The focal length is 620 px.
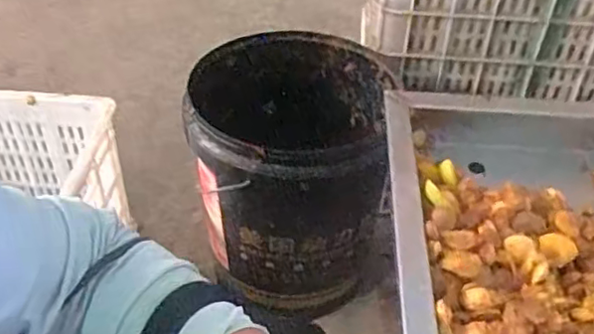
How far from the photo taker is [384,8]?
942mm

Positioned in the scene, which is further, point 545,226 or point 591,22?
point 591,22

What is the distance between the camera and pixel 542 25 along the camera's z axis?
2.988 ft

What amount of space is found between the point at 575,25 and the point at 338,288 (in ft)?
1.725

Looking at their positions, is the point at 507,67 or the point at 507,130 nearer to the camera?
the point at 507,130

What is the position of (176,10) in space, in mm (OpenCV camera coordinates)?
(-329, -427, 1699)

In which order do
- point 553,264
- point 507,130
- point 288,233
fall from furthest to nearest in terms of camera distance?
point 288,233 → point 507,130 → point 553,264

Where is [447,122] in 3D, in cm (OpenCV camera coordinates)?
(17.3, -5.1, 71.8)

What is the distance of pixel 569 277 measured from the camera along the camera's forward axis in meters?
0.557

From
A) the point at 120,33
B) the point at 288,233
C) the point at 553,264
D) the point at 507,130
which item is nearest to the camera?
the point at 553,264

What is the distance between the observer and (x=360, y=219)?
2.834ft

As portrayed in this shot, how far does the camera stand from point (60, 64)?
152.5 centimetres

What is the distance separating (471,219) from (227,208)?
0.367 m

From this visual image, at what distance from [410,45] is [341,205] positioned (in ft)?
0.982

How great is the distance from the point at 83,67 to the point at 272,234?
87.5 centimetres

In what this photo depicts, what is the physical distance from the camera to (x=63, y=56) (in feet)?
5.135

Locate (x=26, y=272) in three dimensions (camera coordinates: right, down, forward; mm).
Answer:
(-129, 50, 297)

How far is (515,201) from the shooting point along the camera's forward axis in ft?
1.957

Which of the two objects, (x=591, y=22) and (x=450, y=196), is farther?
(x=591, y=22)

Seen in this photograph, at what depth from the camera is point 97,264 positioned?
0.332 metres

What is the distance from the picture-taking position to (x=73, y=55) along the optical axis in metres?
1.542

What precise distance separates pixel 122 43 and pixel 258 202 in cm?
90.5

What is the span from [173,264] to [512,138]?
49.7cm
